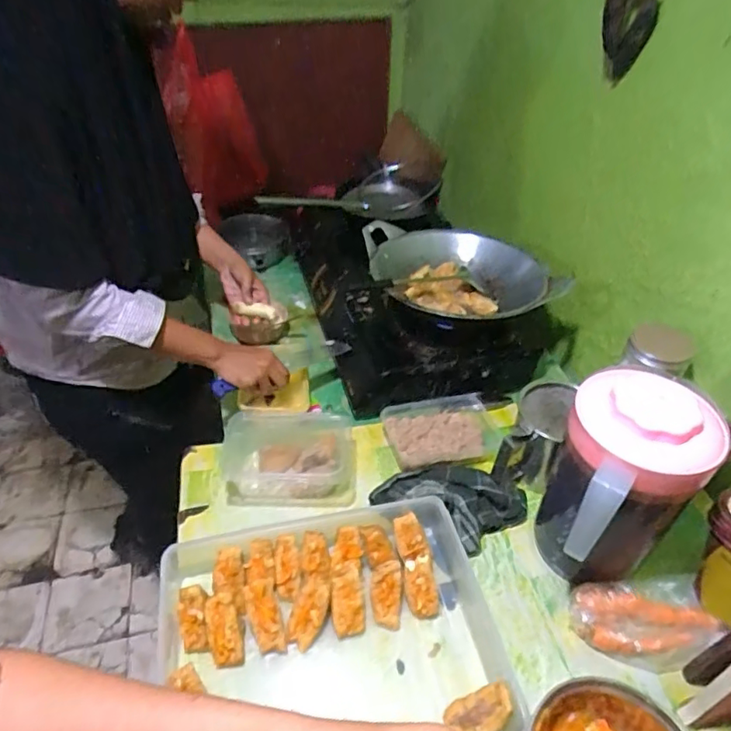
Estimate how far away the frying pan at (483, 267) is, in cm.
101.1
